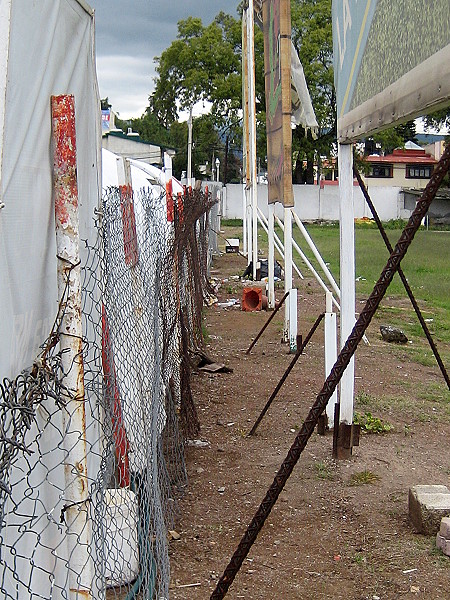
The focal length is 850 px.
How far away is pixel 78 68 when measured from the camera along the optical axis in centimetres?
308

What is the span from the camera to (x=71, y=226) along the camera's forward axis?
2.67 m

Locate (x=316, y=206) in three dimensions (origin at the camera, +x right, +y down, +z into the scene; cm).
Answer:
(547, -559, 5050)

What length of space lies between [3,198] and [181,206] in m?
6.57

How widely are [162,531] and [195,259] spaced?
22.0 feet

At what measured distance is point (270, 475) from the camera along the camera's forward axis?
602cm

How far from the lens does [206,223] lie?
18.2 meters

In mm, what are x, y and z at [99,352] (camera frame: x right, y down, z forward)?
(-510, 214, 3438)

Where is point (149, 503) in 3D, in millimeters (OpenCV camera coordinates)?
(-370, 997, 4141)

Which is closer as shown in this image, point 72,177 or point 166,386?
point 72,177

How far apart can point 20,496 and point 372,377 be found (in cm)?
715

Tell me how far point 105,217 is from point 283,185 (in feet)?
18.1

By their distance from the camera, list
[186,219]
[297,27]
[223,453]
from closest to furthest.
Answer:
[223,453]
[186,219]
[297,27]

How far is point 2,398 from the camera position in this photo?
7.04 ft

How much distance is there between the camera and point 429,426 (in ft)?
23.7

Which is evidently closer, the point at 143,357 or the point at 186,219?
the point at 143,357

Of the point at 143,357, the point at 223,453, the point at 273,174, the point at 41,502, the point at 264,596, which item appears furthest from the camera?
the point at 273,174

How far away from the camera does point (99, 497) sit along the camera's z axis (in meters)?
3.18

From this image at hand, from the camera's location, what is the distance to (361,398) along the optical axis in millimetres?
8047

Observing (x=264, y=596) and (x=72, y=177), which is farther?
(x=264, y=596)

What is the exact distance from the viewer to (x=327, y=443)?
6.73 metres

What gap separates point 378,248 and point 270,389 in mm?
22025

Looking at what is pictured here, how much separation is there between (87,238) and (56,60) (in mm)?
728
